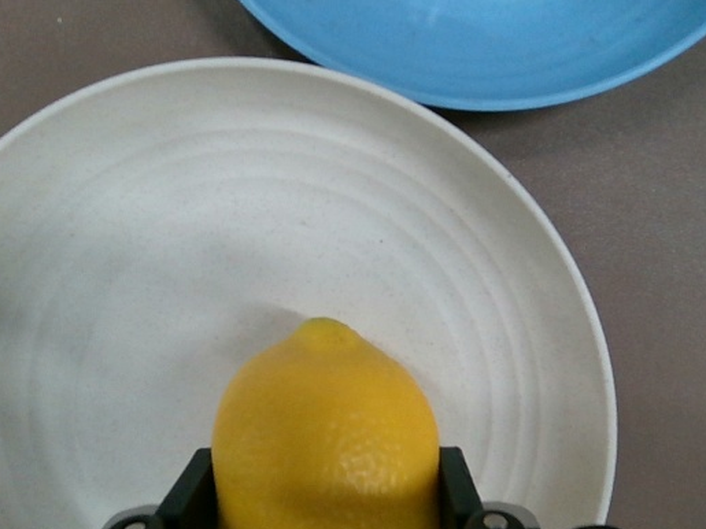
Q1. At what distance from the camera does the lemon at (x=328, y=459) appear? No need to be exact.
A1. I'd estimate 12 centimetres.

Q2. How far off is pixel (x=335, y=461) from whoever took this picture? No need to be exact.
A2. About 12 centimetres.

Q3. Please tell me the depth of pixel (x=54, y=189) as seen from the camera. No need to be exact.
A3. Maybe 16 centimetres.

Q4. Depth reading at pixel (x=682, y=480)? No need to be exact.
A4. Its depth is about 18 centimetres.

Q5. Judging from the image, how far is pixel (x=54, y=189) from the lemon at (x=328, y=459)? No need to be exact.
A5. The distance is about 12 centimetres.

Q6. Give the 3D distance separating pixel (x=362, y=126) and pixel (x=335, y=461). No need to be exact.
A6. Around 9 centimetres.

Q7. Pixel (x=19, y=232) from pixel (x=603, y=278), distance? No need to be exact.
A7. About 19 centimetres, straight-line.

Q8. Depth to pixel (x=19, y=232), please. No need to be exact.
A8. Maybe 16 centimetres.

